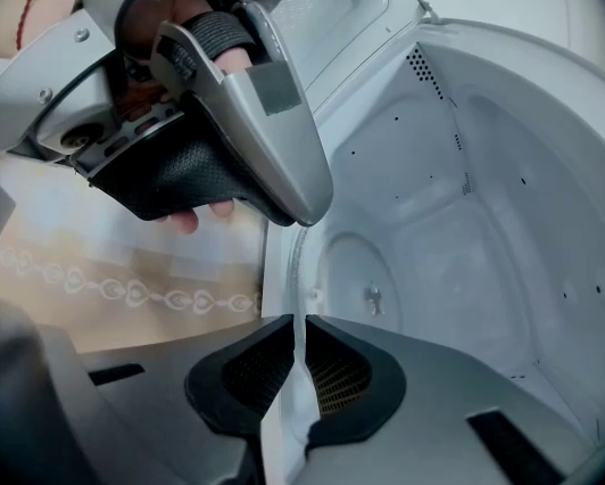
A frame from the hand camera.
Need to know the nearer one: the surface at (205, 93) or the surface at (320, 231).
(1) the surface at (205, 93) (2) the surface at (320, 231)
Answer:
1
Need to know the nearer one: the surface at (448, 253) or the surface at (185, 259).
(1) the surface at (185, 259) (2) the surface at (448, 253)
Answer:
1
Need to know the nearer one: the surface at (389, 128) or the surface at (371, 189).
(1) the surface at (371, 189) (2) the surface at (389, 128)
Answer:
2
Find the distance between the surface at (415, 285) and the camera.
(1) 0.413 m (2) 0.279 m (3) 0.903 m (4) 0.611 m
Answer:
2
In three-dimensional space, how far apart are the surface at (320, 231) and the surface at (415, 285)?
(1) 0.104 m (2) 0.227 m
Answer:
2
